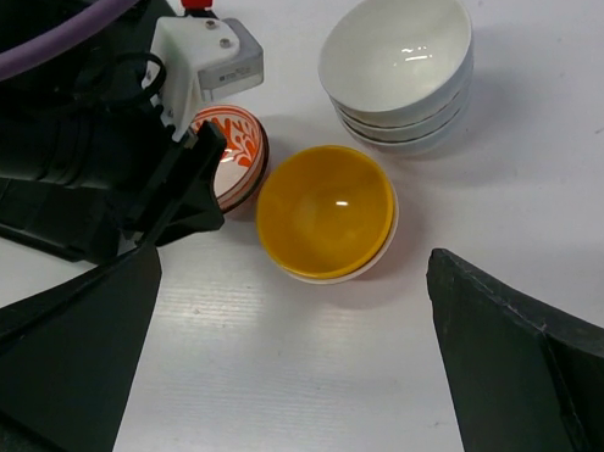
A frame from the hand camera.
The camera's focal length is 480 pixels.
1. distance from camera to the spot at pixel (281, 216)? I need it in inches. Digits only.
16.3
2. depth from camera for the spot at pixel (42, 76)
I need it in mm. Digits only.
228
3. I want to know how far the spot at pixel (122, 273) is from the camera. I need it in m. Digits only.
0.122
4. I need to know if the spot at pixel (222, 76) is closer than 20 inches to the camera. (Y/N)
Y.
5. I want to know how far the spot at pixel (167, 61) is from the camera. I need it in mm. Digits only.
269
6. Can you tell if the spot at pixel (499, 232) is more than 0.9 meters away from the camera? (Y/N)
N.
